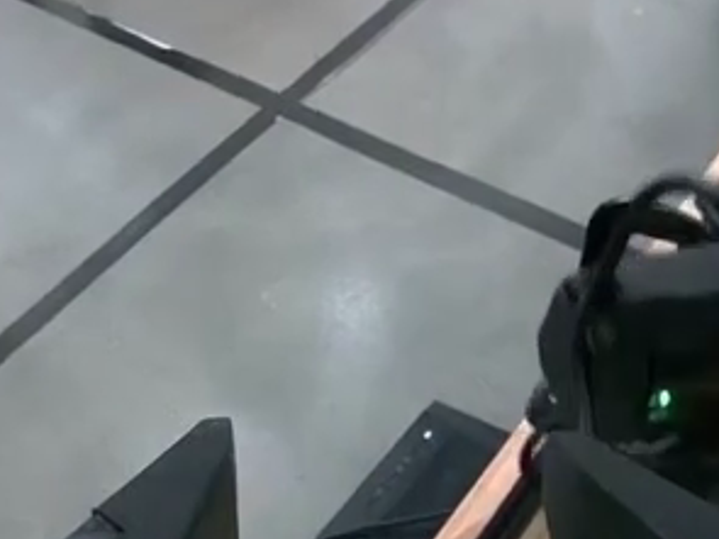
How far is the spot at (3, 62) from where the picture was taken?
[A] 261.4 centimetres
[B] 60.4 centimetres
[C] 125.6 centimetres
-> [A] 261.4 centimetres
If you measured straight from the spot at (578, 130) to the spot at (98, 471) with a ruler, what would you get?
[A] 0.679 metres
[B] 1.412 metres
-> [B] 1.412 metres
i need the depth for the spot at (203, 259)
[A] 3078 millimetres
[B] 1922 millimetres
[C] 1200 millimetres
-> [B] 1922 millimetres
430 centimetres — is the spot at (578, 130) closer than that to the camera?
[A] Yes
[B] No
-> [A] Yes
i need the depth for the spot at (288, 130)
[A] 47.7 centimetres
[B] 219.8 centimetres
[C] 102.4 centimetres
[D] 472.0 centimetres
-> [B] 219.8 centimetres
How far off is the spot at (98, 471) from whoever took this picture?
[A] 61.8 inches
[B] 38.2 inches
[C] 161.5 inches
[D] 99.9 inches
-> [A] 61.8 inches
